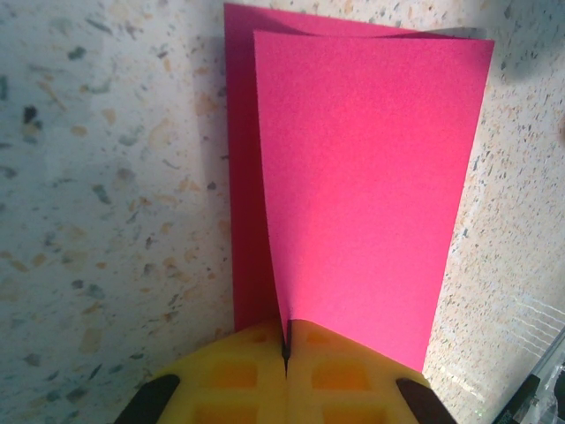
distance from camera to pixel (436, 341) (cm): 17.4
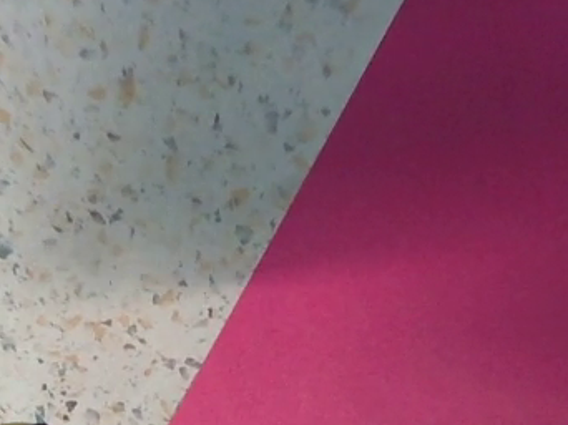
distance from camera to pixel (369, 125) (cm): 9.8
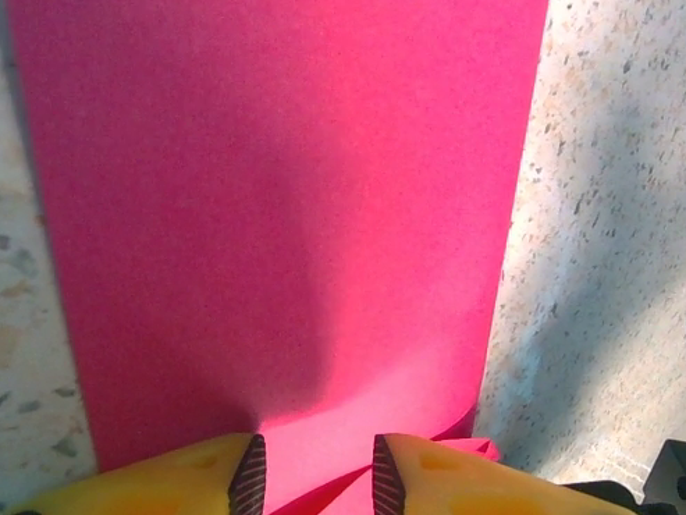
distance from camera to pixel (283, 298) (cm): 8.4
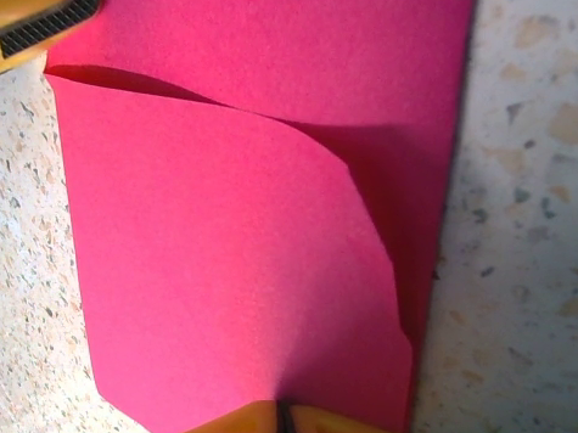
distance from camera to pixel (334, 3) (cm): 6.3
